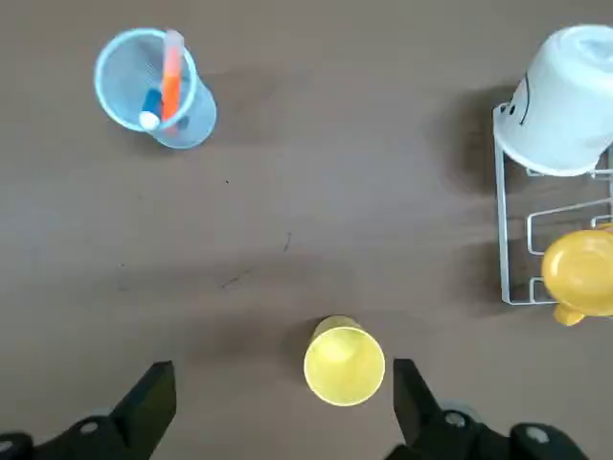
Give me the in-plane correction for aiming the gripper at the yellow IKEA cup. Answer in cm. Right by 4.7cm; down by 11.3cm
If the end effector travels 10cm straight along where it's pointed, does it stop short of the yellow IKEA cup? Yes
